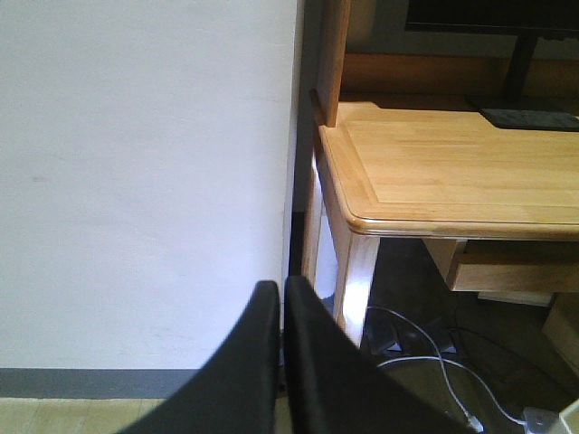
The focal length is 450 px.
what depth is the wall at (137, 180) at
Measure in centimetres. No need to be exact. 81
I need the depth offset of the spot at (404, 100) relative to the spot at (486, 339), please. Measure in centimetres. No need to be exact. -45
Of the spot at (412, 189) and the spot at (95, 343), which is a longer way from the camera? spot at (95, 343)
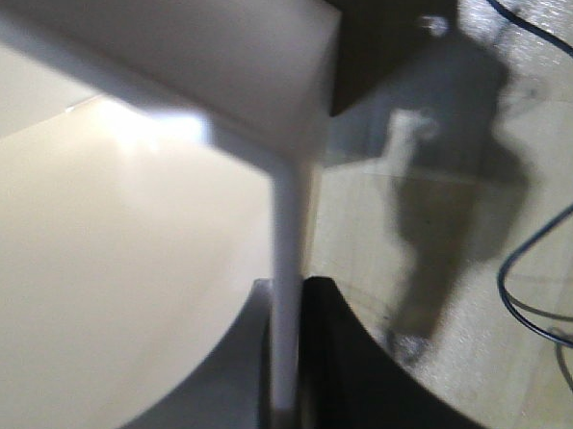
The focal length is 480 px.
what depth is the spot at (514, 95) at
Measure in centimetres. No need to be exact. 56
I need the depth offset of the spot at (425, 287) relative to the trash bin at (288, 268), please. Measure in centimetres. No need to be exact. 60
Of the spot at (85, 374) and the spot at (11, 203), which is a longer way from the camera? spot at (11, 203)
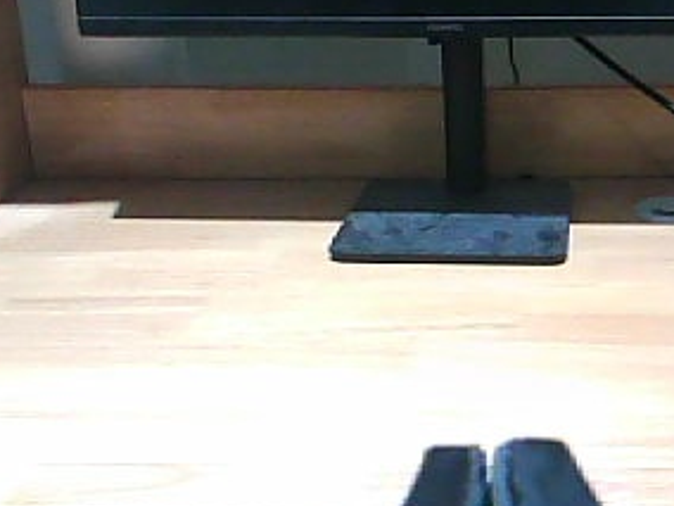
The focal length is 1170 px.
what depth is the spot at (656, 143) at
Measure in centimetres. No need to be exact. 100
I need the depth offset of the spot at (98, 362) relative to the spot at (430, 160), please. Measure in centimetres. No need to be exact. -30
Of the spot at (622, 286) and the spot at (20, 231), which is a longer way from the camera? spot at (20, 231)
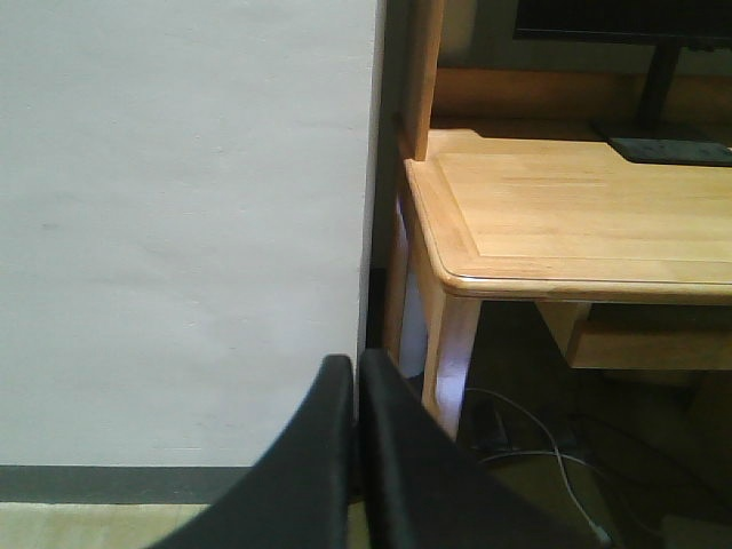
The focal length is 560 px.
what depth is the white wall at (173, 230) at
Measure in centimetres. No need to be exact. 82
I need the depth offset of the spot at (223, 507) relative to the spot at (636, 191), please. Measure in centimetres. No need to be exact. -65
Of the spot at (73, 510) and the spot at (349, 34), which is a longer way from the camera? spot at (73, 510)
